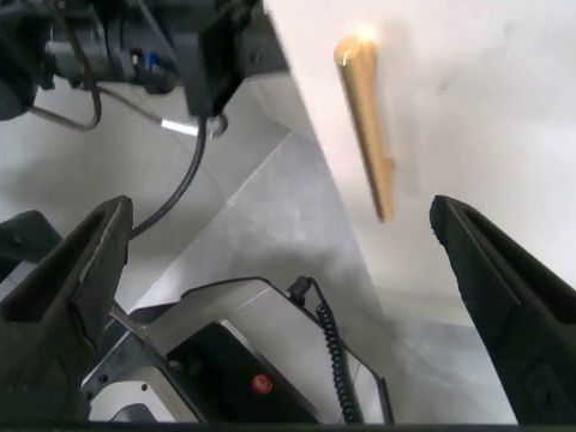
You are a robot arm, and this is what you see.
| point x=186, y=317–point x=185, y=372 distance (cm) | 10 |
| range to point x=185, y=372 (cm) | 65 |
| point x=186, y=317 depth value (cm) | 71 |
